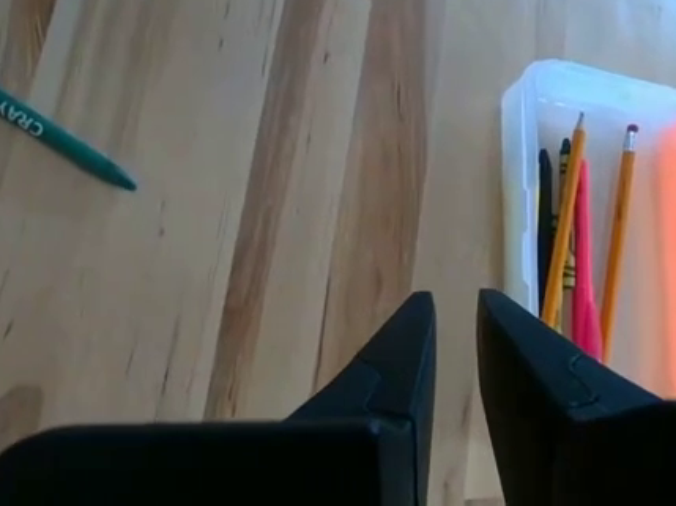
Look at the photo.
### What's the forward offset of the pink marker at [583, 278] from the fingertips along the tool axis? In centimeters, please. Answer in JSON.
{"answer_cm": 16.1}

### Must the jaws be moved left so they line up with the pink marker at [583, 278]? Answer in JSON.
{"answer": false}

